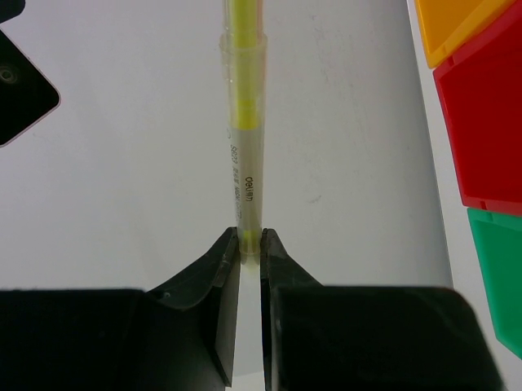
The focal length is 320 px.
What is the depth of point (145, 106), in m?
0.562
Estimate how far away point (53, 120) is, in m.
0.578
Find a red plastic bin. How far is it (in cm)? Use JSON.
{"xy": [479, 81], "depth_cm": 25.2}
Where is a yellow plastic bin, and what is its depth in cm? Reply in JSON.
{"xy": [449, 22], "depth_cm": 25.2}
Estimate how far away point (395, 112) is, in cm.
55.9
